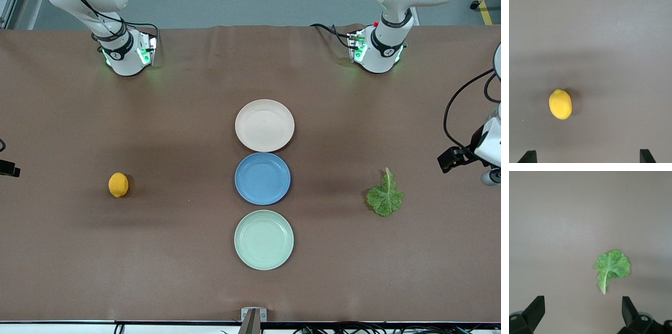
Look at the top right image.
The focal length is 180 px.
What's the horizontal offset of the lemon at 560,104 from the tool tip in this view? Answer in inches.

4 inches to the left, more or less.

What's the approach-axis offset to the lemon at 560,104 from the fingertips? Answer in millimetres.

Approximately 322 millimetres.

